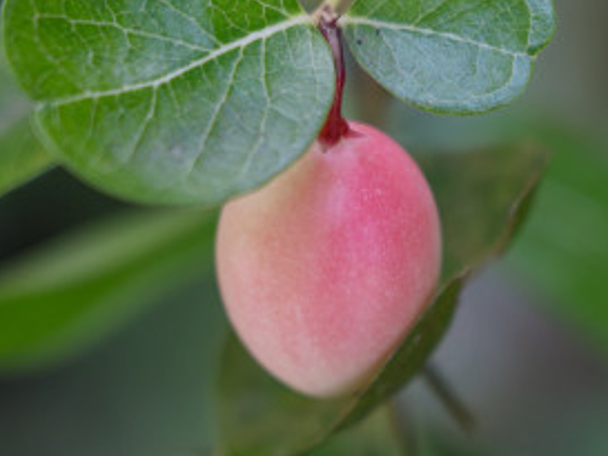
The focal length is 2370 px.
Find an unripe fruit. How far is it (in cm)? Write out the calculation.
Pixel: (330, 261)
Endpoints: (277, 377), (388, 136)
Span in the image = √((388 - 277)² + (377 - 136)²) = 265 px
True span ≈ 2.0 cm
Depth = focal length · true span / span in the image = 2370 · 2.0 / 265 = 17.9 cm
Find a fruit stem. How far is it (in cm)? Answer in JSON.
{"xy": [337, 45], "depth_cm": 17.2}
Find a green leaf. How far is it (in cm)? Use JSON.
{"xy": [165, 65], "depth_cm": 16.5}
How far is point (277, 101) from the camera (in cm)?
16.4
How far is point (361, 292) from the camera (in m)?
0.18
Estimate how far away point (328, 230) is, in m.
0.17
